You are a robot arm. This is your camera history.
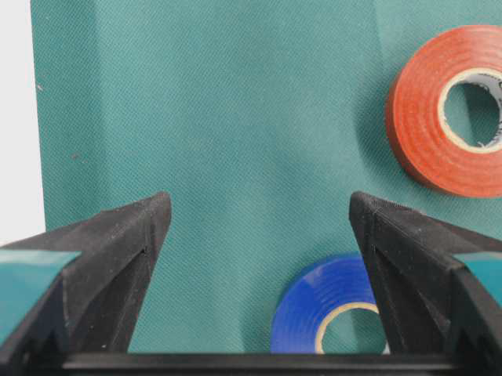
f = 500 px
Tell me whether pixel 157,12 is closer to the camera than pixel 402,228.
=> Nope.
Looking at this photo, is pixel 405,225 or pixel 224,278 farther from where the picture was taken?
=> Pixel 224,278.
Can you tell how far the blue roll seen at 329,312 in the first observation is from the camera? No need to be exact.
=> Approximately 8 inches.
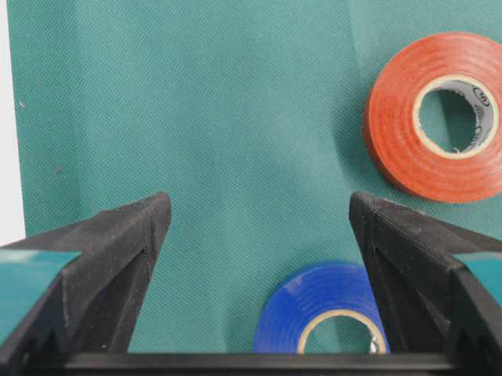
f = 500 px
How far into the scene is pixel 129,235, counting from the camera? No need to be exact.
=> Approximately 5 inches.
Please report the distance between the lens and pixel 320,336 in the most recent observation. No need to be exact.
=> Approximately 9 inches.
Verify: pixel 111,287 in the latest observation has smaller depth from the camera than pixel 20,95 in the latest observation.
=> Yep.
